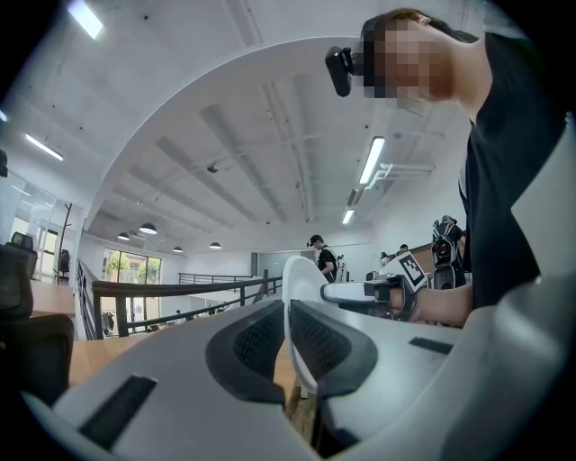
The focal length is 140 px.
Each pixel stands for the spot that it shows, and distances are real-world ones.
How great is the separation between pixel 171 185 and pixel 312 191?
14.691 feet

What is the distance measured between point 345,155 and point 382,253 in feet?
12.69

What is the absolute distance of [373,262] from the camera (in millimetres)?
5242

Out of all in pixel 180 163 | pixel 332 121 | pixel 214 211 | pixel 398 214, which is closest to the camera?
pixel 332 121

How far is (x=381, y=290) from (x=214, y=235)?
7.61 metres

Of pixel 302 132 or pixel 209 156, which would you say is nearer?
pixel 302 132

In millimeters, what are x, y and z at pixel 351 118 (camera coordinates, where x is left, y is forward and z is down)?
(-1118, 1879, -2031)

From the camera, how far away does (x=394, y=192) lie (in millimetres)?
3422

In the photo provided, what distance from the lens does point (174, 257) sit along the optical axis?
20.225 feet

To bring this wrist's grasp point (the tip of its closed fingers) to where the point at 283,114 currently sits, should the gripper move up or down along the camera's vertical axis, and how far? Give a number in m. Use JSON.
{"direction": "up", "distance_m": 1.944}

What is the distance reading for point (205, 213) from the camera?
5.03 metres

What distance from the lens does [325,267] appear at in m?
1.89

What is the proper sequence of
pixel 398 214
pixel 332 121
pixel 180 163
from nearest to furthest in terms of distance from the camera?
pixel 332 121, pixel 180 163, pixel 398 214

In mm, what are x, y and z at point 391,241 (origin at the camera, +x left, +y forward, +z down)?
(-3559, 4048, 304)

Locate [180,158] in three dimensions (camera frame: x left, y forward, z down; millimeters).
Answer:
(2664, 2628, -1834)

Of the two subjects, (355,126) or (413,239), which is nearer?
(355,126)

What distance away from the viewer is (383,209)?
449.8cm

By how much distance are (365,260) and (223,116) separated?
6549mm

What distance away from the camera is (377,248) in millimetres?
5113

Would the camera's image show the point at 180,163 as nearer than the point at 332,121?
No

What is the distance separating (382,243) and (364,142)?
3934 millimetres

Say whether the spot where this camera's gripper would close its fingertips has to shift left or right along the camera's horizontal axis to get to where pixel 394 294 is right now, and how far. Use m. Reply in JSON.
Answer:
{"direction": "right", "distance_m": 0.159}

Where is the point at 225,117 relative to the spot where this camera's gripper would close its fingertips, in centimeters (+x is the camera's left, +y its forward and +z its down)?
(114.0, 180.1, -214.1)

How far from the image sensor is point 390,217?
411.0 cm

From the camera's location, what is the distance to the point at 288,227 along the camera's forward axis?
6.41 metres

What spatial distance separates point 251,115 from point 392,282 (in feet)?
9.55

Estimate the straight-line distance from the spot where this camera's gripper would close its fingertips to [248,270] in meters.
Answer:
6.59
